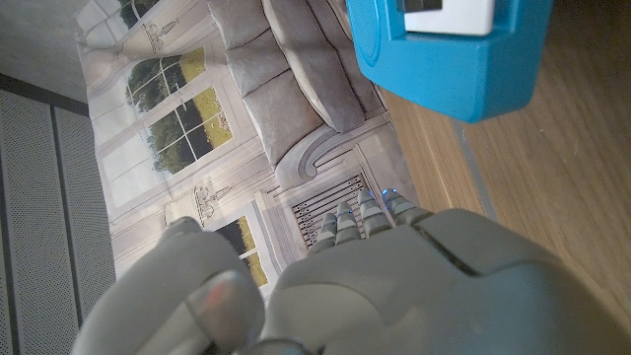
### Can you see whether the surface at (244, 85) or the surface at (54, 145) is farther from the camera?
the surface at (54, 145)

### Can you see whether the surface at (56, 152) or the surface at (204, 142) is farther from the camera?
the surface at (56, 152)

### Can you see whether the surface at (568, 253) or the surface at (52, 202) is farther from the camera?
the surface at (52, 202)

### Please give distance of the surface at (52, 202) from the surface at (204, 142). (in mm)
1182 mm

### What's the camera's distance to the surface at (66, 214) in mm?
1180 mm

